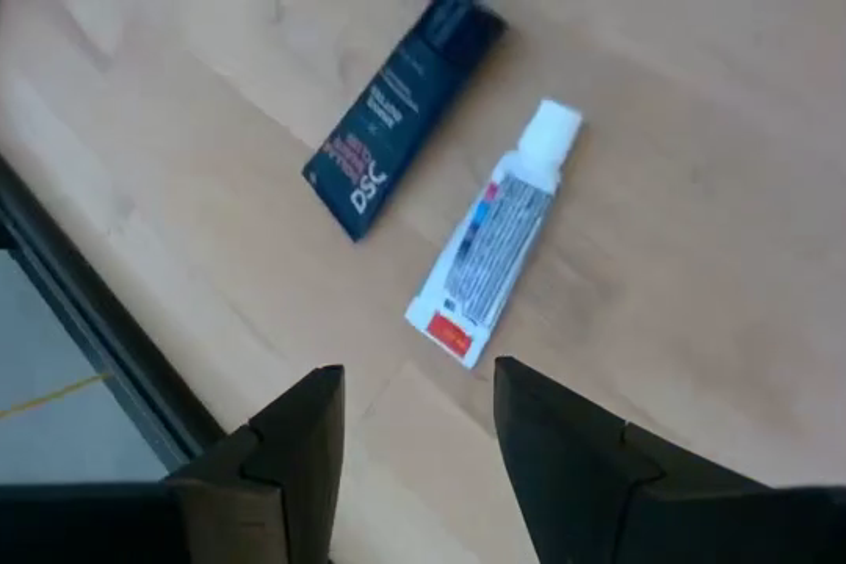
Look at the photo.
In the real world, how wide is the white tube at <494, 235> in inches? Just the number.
1
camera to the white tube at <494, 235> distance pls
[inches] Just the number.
7
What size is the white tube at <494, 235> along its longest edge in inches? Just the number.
4
